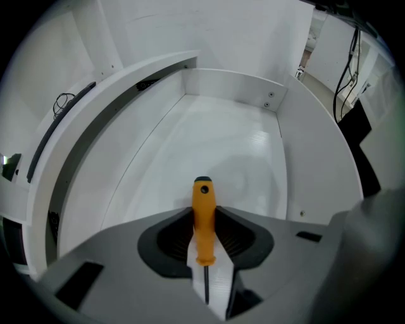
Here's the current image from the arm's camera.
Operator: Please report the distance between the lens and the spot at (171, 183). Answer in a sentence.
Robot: Looking through the camera, the spot at (171, 183) is about 146 millimetres away.
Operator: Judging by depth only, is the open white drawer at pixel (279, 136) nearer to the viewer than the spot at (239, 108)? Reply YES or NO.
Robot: YES
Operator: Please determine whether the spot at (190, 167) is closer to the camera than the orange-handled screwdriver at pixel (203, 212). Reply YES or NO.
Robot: NO
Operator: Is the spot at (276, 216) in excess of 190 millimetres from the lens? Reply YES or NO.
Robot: NO
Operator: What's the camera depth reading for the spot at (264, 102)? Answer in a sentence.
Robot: In camera coordinates, the spot at (264, 102) has a depth of 222 millimetres.
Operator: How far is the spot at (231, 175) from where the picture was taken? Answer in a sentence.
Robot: From where the picture was taken, the spot at (231, 175) is about 150 millimetres away.
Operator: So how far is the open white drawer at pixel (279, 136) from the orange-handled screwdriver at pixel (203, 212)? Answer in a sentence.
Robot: The distance of the open white drawer at pixel (279, 136) from the orange-handled screwdriver at pixel (203, 212) is about 235 millimetres.
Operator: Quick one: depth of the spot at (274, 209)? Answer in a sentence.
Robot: Seen from the camera, the spot at (274, 209) lies at a depth of 122 millimetres.
